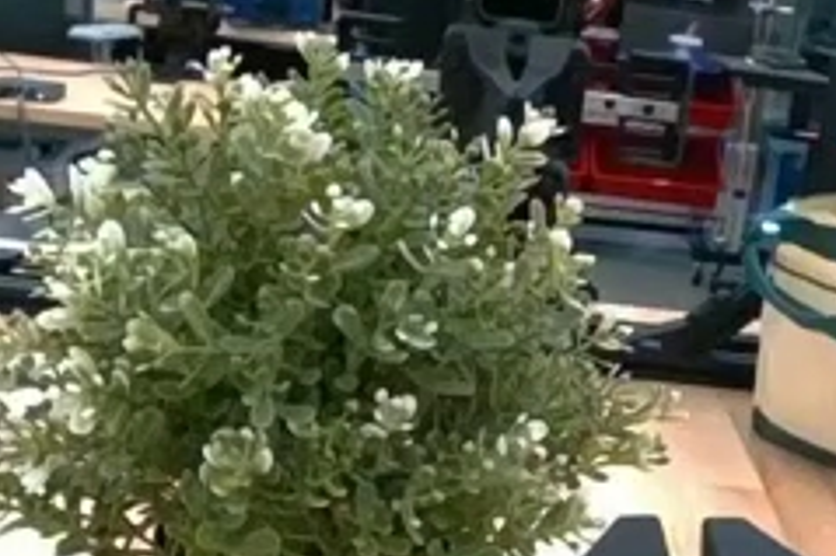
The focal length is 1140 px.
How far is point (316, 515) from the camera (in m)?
0.26
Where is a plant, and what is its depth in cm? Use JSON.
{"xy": [302, 410], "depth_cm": 25.2}
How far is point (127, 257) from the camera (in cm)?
25.3
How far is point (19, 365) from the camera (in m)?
0.27
